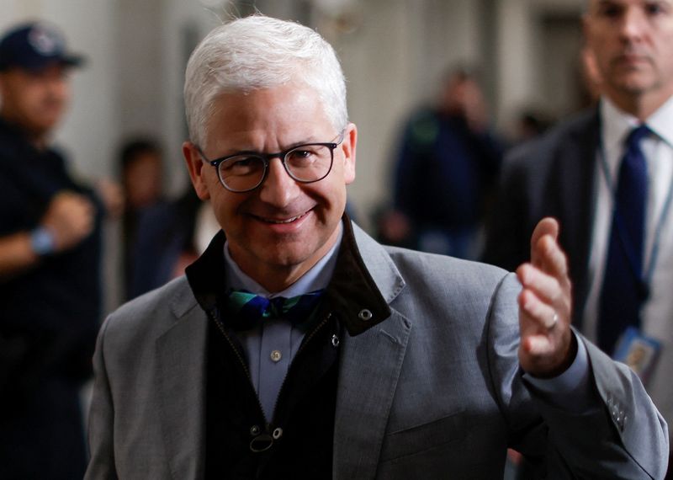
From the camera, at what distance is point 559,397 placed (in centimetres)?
361

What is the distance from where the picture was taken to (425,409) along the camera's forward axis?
4086mm

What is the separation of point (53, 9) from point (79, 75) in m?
0.79

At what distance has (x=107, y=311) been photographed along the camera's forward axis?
44.4 feet

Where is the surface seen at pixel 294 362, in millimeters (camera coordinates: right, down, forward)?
(-82, 237, 4199)

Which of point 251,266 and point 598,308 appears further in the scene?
point 598,308

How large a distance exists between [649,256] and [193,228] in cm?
310

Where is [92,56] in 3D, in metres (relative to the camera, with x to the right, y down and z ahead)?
(-1.58, -1.19, 14.05)

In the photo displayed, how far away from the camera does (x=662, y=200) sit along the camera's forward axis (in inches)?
239

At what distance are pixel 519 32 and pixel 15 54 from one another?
25792 millimetres

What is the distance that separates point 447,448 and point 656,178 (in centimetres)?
225

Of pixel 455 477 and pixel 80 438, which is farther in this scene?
pixel 80 438

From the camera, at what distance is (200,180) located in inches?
177

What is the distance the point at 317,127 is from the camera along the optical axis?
4.09m

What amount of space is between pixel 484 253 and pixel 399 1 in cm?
2164

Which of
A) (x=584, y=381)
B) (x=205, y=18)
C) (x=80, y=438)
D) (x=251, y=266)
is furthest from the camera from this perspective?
(x=205, y=18)

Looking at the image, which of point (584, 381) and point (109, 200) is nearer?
point (584, 381)

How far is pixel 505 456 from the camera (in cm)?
417

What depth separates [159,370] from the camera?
4480 mm

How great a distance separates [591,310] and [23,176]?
3297 mm

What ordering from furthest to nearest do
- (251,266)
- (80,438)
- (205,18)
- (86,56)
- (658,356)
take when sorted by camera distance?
(205,18) > (86,56) > (80,438) > (658,356) > (251,266)

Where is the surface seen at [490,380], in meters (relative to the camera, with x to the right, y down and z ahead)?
(0.29, 0.27, 4.12)

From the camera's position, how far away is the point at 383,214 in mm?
19453
